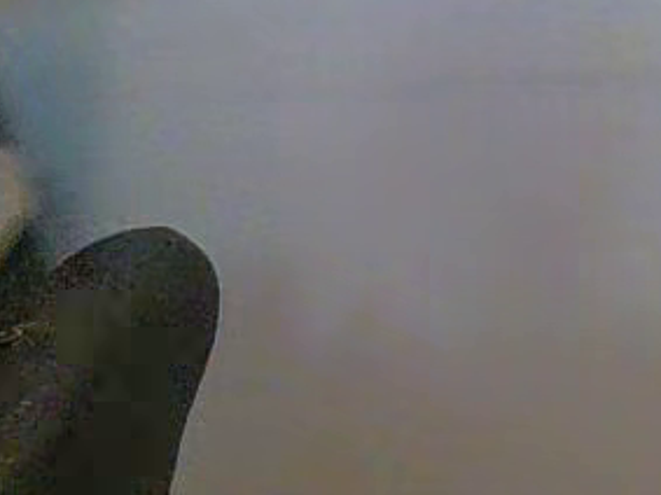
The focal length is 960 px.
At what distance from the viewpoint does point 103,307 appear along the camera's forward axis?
0.268 ft

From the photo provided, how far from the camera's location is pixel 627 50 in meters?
0.465

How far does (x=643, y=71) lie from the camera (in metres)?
0.470

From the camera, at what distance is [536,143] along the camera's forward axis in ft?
1.649
